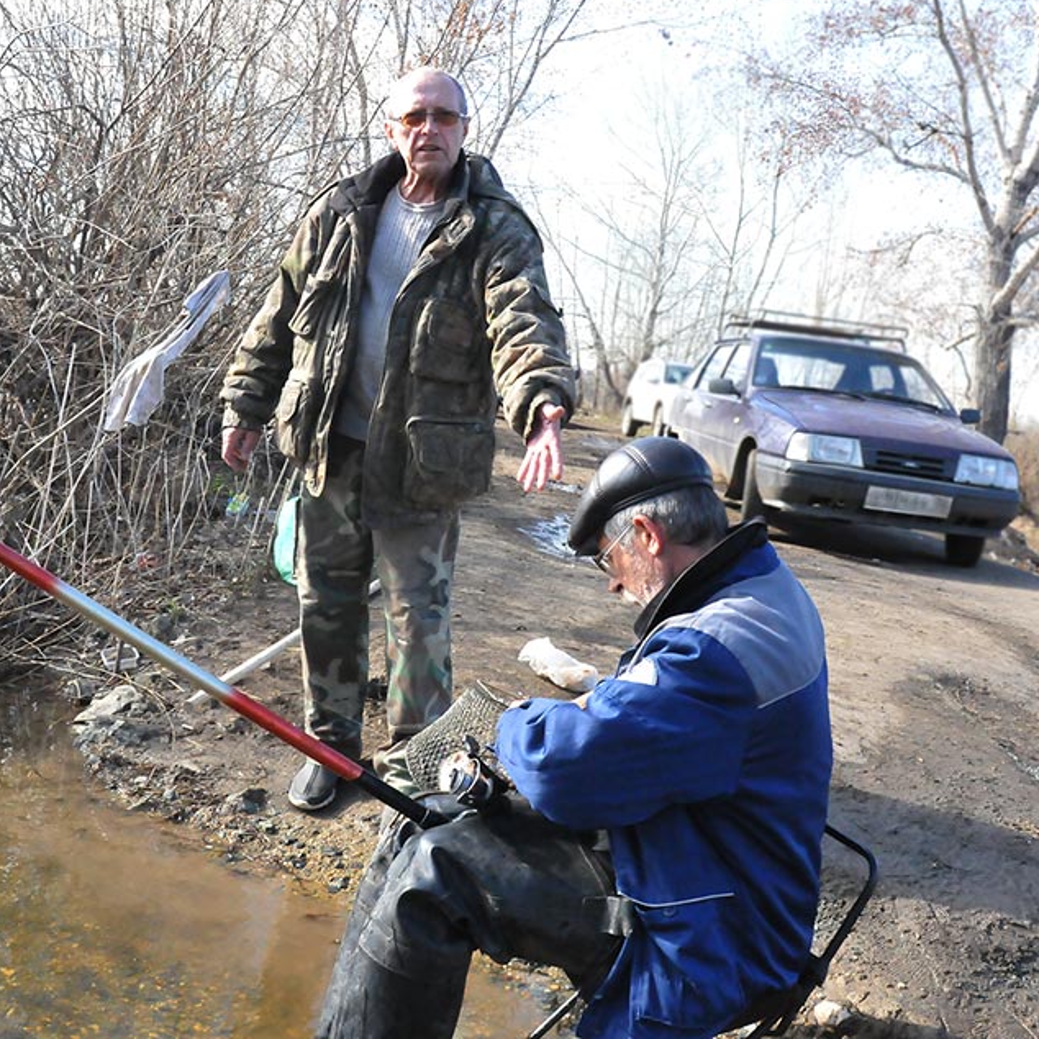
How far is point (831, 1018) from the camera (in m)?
2.818
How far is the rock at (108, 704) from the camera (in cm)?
439.5
